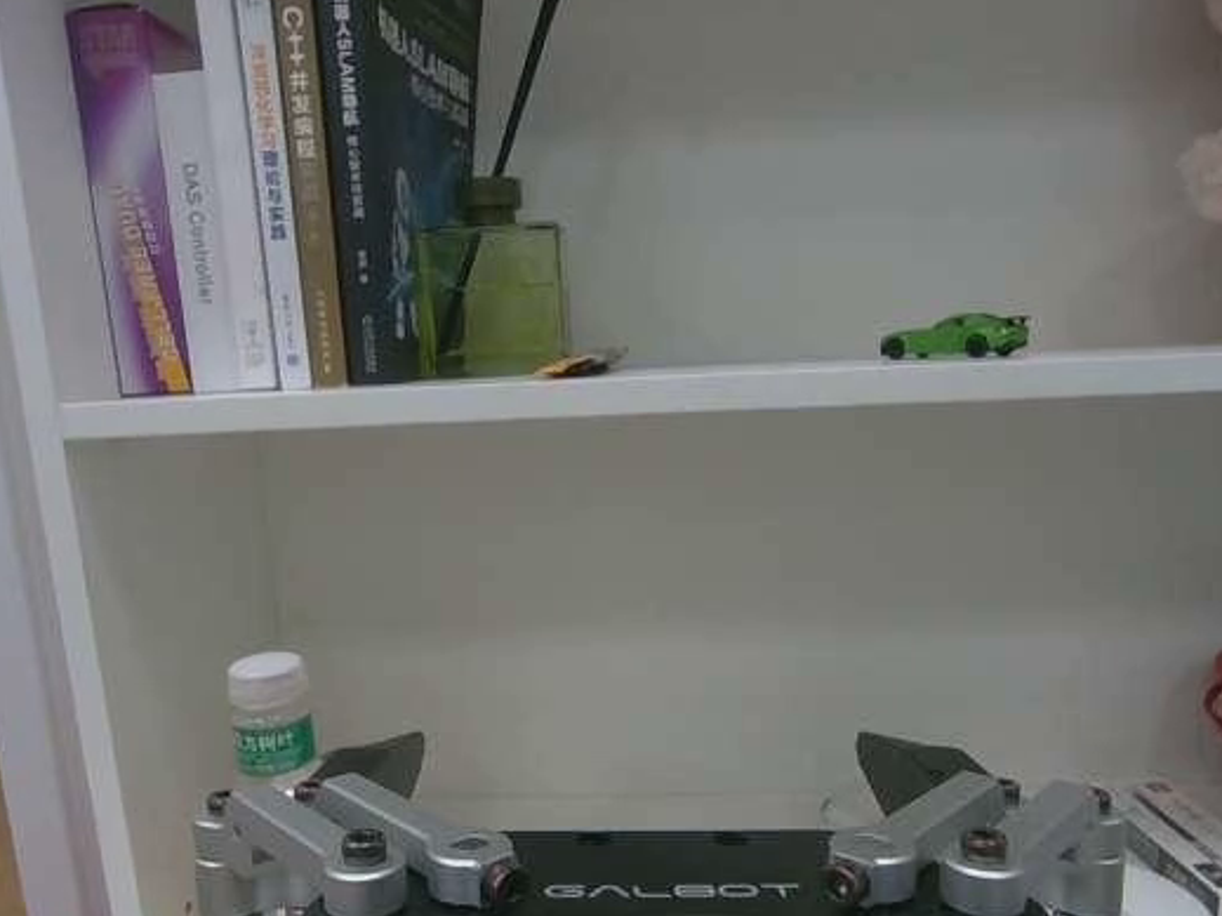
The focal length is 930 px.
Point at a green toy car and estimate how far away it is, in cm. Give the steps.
Location: (957, 335)
Edge pixels: (881, 340), (1029, 332)
Apparent size = sqrt((1029 - 881)^2 + (340 - 332)^2) = 148 px
Physical size: about 8.1 cm
Distance = focal length * physical size / apparent size = 930 * 8.1 / 148 = 50.9 cm
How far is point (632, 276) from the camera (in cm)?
67.7
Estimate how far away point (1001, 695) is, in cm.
72.7
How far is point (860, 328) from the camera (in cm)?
67.5
